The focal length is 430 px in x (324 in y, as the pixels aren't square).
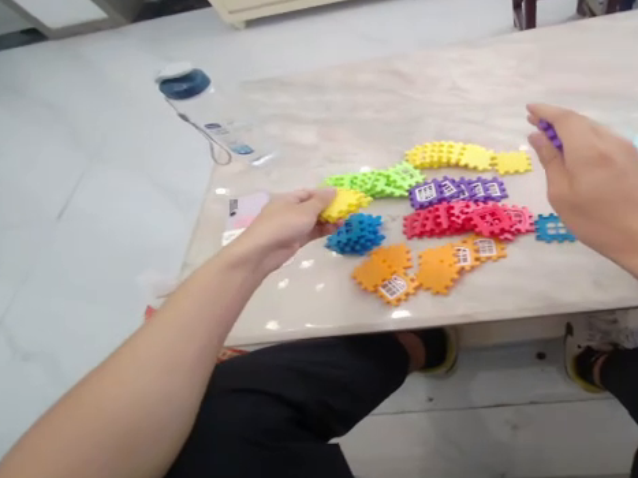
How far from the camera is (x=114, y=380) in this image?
0.33 meters

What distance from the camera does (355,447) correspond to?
880 mm

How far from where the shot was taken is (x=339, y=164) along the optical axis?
70.5 centimetres

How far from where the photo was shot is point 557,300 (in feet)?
1.54

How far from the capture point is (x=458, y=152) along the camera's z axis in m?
0.60

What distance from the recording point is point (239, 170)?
0.81 metres

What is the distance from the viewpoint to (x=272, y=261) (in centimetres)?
44.6

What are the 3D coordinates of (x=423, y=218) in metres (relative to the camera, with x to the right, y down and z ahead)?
(0.141, -0.037, 0.571)

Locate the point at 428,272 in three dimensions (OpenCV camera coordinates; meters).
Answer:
(0.136, 0.056, 0.531)

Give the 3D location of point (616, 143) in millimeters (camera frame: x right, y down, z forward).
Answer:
(192, -83, 241)

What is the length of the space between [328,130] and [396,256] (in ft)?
1.15

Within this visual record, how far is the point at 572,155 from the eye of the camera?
24.7 cm

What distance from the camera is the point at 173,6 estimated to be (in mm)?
2494
